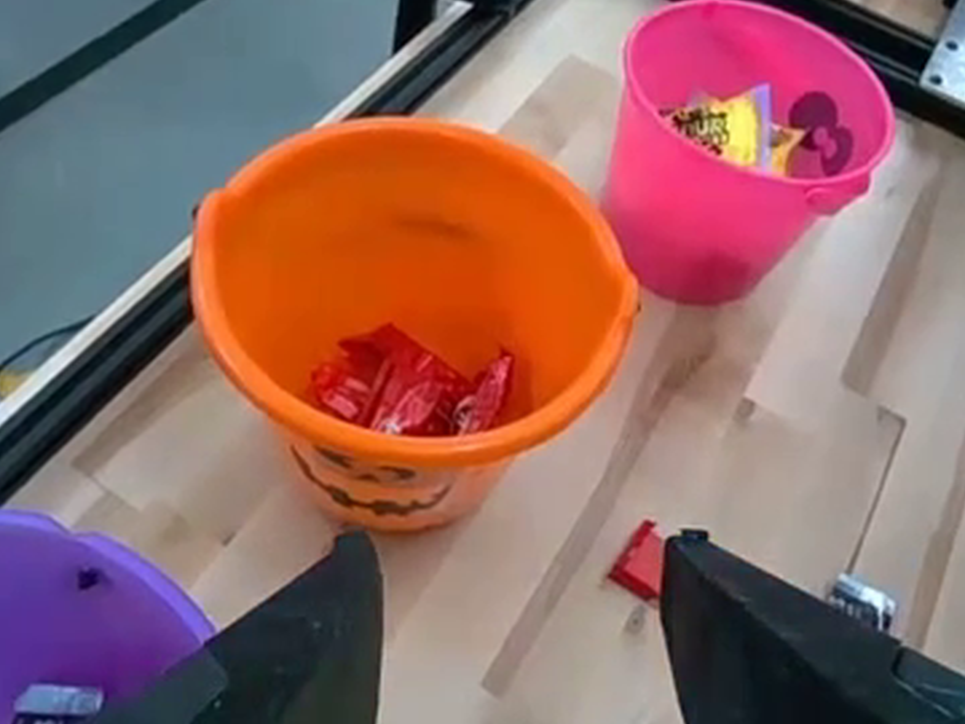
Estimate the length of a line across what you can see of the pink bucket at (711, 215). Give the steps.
Real size ≈ 16.7 cm
Edge pixels: (728, 300), (771, 8)
Apparent size = √((771 - 728)² + (300 - 8)²) = 295 px
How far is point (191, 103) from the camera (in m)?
1.745
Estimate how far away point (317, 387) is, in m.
0.416
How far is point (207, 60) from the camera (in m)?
1.818
